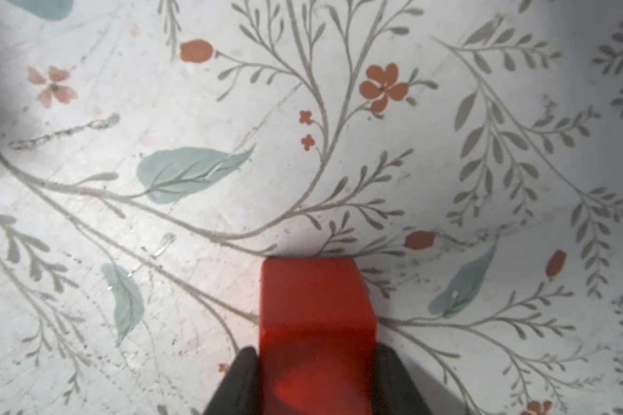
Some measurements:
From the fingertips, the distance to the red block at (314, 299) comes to 0.018 m.
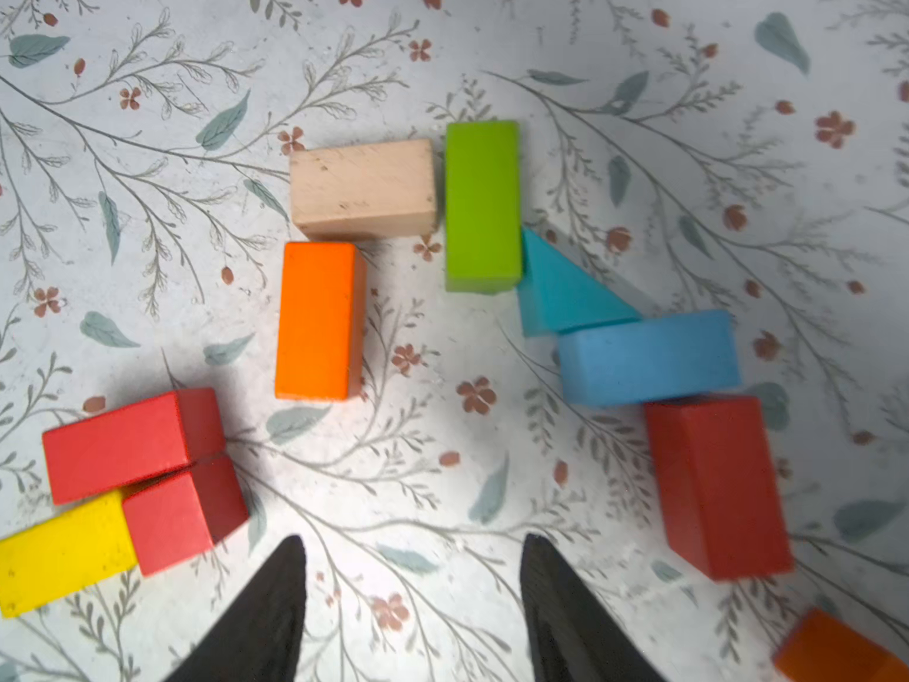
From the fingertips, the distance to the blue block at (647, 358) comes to 0.111 m.
